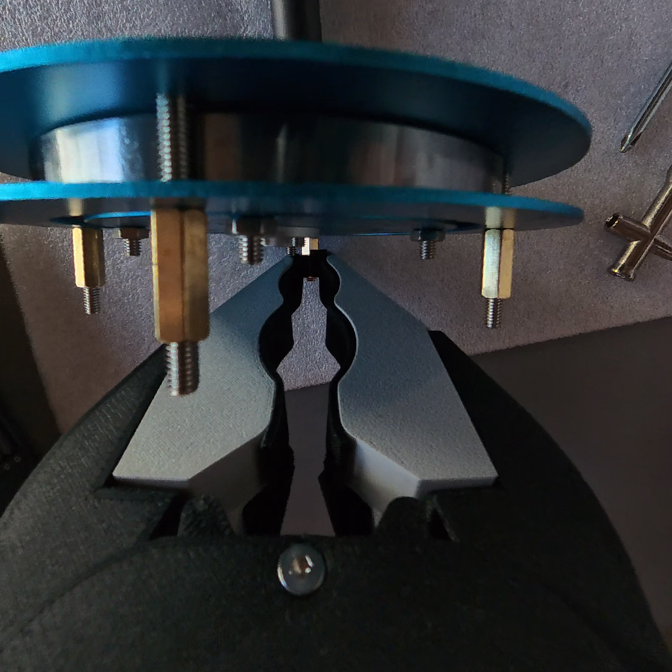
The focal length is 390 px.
Camera-to-spot at (4,491) range?
5.8 inches.
Roughly how far is the spot at (94,5) from the spot at (58,311) in the actual scene?
4.5 inches.
Give the depth of the spot at (289,479) relative to the camera.
6.9 inches.
So how much further back is the spot at (637,249) than the spot at (463,163), then?
3.3 inches.
What is the depth value of the spot at (58,311)?
6.0 inches.
